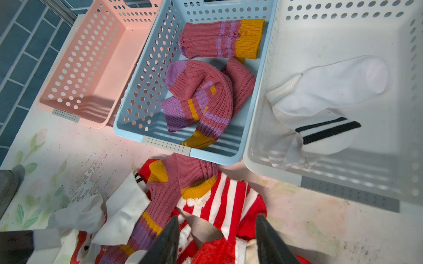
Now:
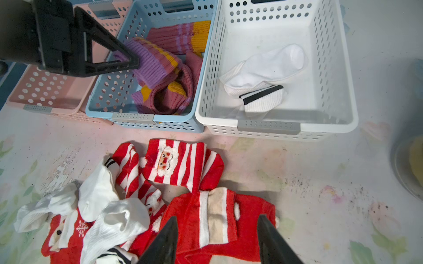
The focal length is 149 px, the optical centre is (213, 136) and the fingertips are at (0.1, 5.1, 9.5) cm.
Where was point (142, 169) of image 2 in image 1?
[170, 193]
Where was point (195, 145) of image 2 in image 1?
[235, 183]
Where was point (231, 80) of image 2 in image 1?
[283, 101]
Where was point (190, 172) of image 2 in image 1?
[225, 214]
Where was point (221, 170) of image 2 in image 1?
[264, 218]
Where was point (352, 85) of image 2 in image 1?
out of view
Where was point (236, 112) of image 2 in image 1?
[287, 145]
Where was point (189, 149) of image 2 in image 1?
[225, 182]
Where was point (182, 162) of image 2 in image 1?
[216, 195]
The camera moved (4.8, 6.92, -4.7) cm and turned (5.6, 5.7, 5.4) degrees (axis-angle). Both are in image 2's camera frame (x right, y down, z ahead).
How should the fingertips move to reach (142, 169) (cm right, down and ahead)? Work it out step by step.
Match in image 1: (170, 193)
Lens distortion: small
Without the rotation = (170, 193) rotated by (-5.6, -5.7, -5.4) degrees = (158, 218)
Shift in y = 218 − 169 = 49 px
Pixels from centre = 218 − 136 = 82 px
Depth = (focal length × move down − pixels from centre × move ahead) ÷ shift = (149 × 6.92 − 82 × (-4.7)) ÷ 49 = (1031.08 − (-385.4)) ÷ 49 = 1416.48 ÷ 49 = 28.9 cm
Right of the camera ≈ -13.8 cm
Down from the camera ≈ 5.9 cm
From the fingertips = (right, down, depth) − fingertips = (-13.8, 5.9, 28.9) − (0.1, 5.1, 9.5) = (-13.9, 0.8, 19.4) cm
Between the fingers? no
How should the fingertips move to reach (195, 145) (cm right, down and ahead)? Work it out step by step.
Match in image 1: (235, 183)
Lens distortion: small
Without the rotation = (235, 183) rotated by (-5.6, -5.7, -5.4) degrees = (226, 197)
Shift in y = 197 − 145 = 52 px
Pixels from centre = 197 − 136 = 61 px
Depth = (focal length × move down − pixels from centre × move ahead) ÷ shift = (149 × 6.92 − 61 × (-4.7)) ÷ 52 = (1031.08 − (-286.7)) ÷ 52 = 1317.78 ÷ 52 = 25.3 cm
Right of the camera ≈ -3.0 cm
Down from the camera ≈ 1.4 cm
From the fingertips = (right, down, depth) − fingertips = (-3.0, 1.4, 25.3) − (0.1, 5.1, 9.5) = (-3.1, -3.7, 15.8) cm
Between the fingers? no
